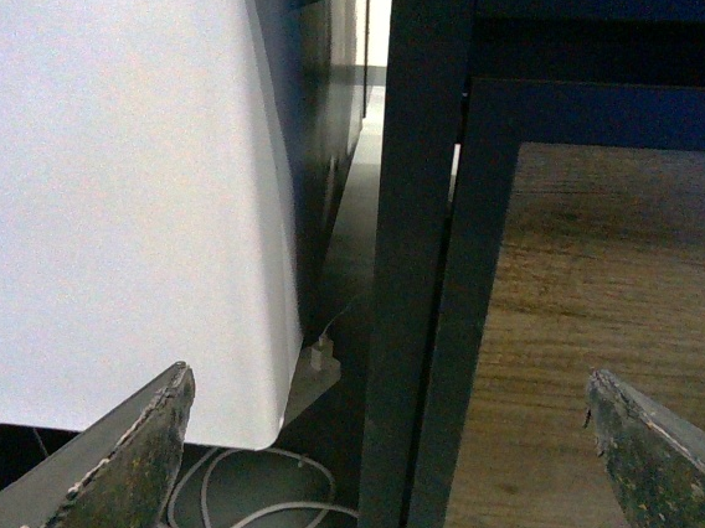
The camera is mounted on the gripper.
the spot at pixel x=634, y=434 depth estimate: 0.085 meters
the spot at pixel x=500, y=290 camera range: 0.296 meters
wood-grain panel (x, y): x=581, y=350
